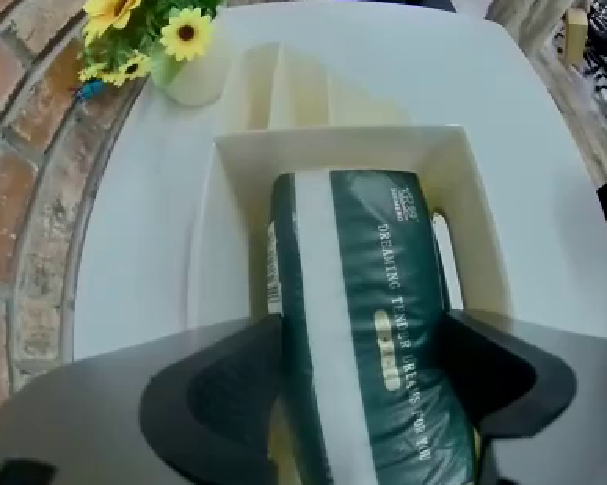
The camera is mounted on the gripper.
The camera is separated from the white table @ (400, 58) by 22.1 centimetres.
The z-distance from the camera to the point at (472, 218) is 8.7 centimetres.
Measured from the camera, the cream box holder @ (339, 145) is 9.8 centimetres away.
In this photo, of the point at (537, 184) and the small white pot @ (196, 82), the one closer to the camera is the point at (537, 184).
Measured point to point, the point at (303, 25) and the small white pot @ (196, 82) are 18.4 centimetres apart.
Comparing how far the point at (396, 120) and the point at (375, 319) are from the camera, the farther is the point at (396, 120).
